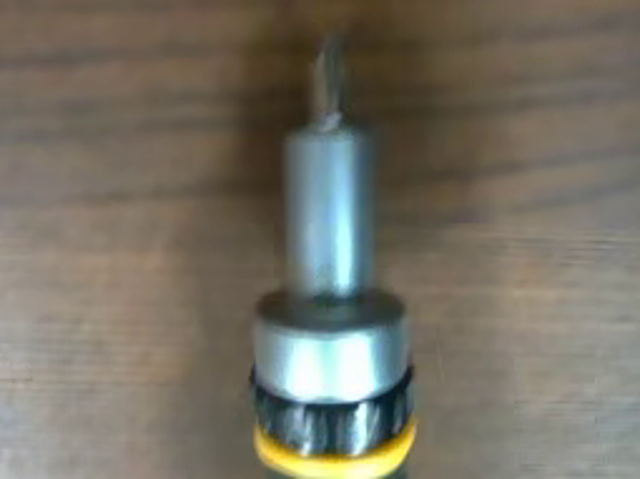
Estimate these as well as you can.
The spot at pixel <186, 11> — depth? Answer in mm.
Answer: It's roughly 115 mm from the lens.
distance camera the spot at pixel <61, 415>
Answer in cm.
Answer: About 14.2 cm.
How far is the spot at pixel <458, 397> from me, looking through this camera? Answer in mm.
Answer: 136 mm or so.
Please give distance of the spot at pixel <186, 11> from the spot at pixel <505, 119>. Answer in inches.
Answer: About 1.9 in apart.
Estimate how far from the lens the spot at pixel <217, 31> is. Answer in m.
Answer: The spot at pixel <217, 31> sits about 0.116 m away.
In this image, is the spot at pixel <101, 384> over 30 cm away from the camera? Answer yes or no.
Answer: No
